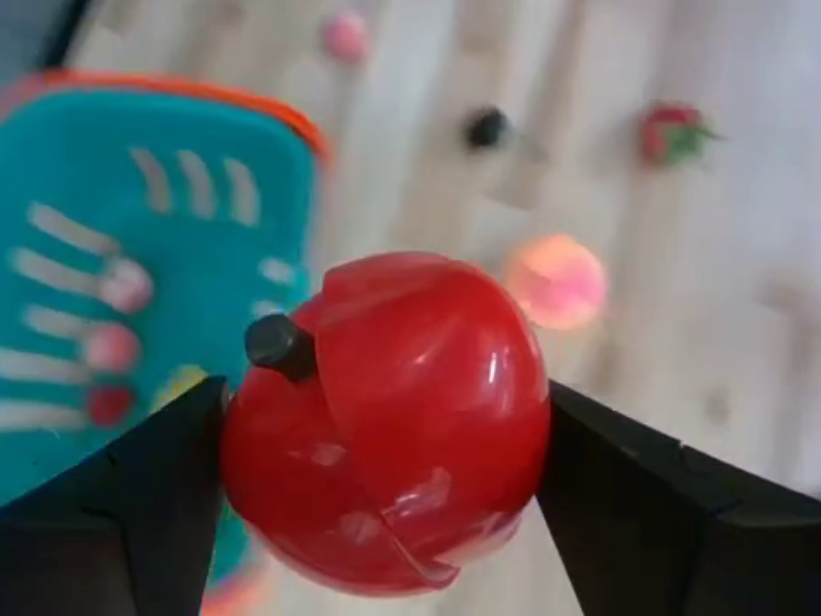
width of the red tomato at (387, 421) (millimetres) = 55
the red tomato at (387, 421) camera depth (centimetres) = 8.0
